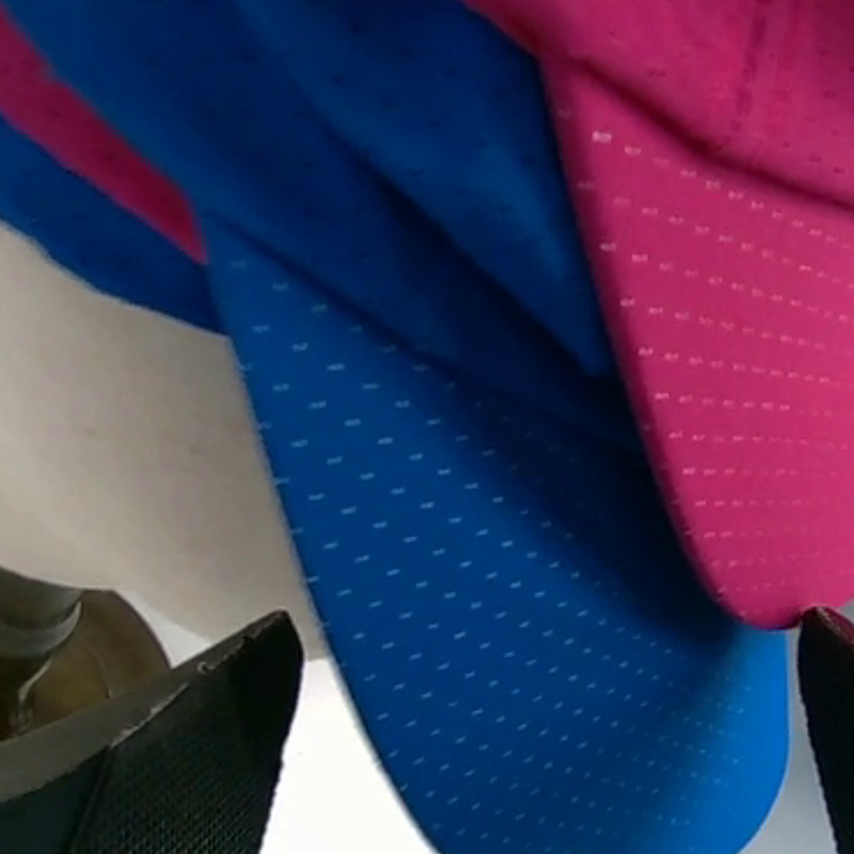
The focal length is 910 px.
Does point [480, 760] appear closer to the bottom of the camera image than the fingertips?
yes
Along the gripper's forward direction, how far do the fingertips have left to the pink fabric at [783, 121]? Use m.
0.014
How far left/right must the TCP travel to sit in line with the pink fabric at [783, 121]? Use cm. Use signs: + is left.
-2.6
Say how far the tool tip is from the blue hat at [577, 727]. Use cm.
2.0
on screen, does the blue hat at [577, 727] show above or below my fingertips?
below
